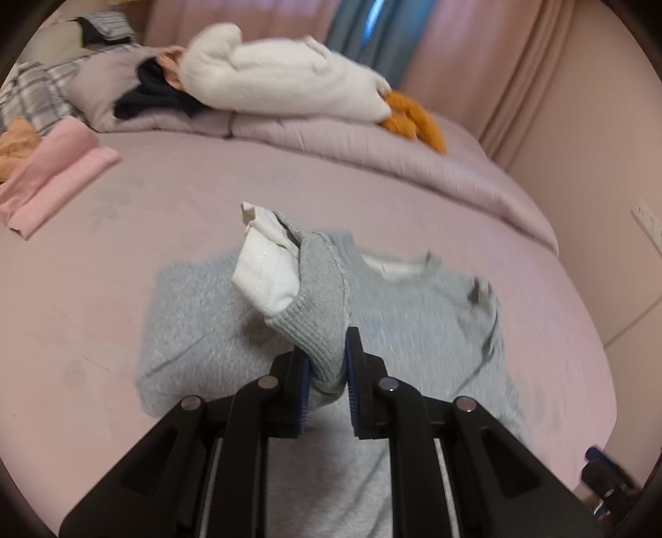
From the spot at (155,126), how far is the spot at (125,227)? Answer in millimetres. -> Around 372 millimeters, point to point.
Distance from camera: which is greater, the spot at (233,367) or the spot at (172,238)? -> The spot at (172,238), I'd say.
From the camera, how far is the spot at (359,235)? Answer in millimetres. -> Maybe 362 millimeters.
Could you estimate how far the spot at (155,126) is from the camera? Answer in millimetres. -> I'd estimate 424 millimeters.
